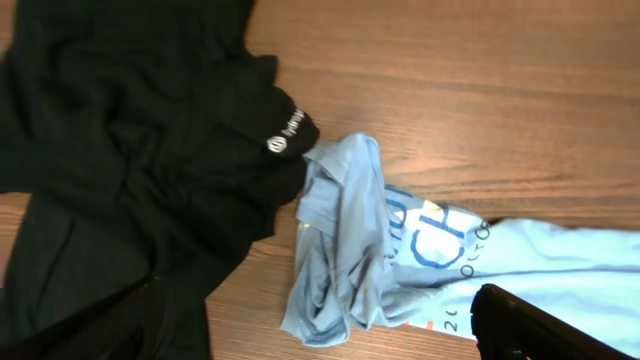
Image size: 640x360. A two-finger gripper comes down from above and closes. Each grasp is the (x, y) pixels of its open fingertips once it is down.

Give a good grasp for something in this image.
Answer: [[340, 284], [392, 287]]

